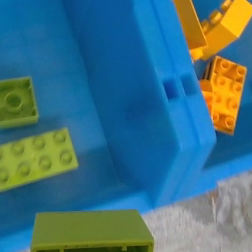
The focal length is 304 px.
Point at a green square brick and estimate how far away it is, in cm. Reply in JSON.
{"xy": [93, 241], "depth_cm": 8.0}
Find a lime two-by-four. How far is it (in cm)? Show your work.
Pixel: (31, 159)
Opposite edges: (25, 138), (37, 180)
Span in the image = sqrt((37 - 25)^2 + (180 - 138)^2) = 44 px
Actual span ≈ 3.3 cm
Distance = focal length * actual span / span in the image = 304 * 3.3 / 44 = 22.8 cm
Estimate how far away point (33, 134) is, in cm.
24.5
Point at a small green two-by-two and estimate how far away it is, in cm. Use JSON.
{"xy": [13, 103], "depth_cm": 22.5}
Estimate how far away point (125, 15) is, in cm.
16.4
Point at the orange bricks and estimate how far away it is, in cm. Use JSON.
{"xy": [226, 93], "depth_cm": 26.0}
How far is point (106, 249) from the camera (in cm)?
9.4
